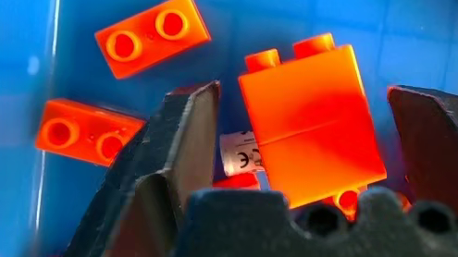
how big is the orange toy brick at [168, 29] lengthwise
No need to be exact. 3 centimeters
